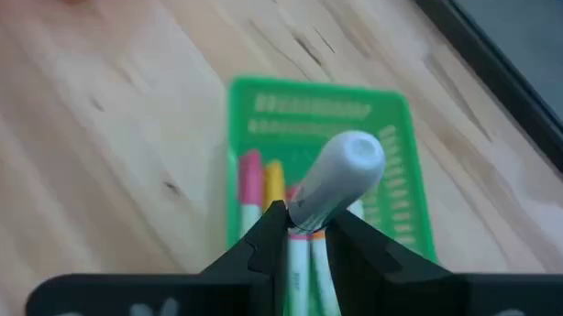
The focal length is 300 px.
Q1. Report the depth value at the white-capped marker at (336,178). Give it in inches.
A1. 2.4 in

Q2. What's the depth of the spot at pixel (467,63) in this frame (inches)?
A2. 11.9 in

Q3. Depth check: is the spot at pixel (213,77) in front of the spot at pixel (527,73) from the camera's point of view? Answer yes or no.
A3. yes

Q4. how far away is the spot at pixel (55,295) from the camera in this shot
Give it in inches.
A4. 1.4 in

